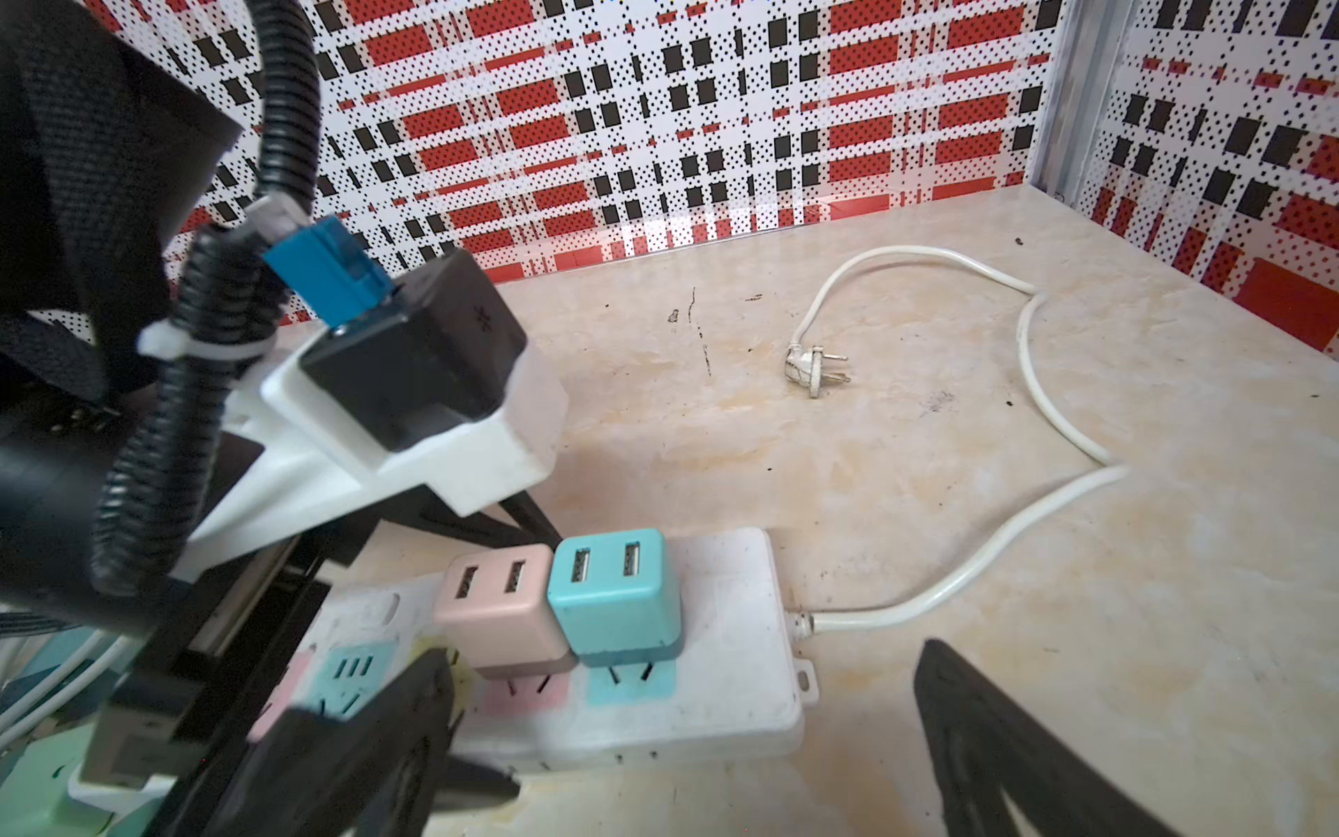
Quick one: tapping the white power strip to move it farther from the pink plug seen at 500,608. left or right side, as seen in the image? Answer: left
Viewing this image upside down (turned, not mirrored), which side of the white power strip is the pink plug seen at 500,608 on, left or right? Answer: right
